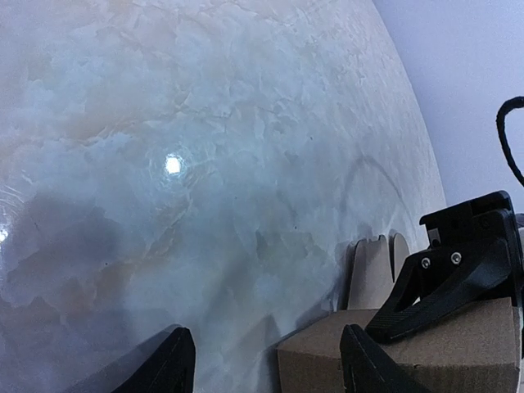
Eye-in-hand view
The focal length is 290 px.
How far to the side of the end effector does the plain brown cardboard paper box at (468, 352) lie? Roughly is fine. Spell it out.
Right by seven centimetres
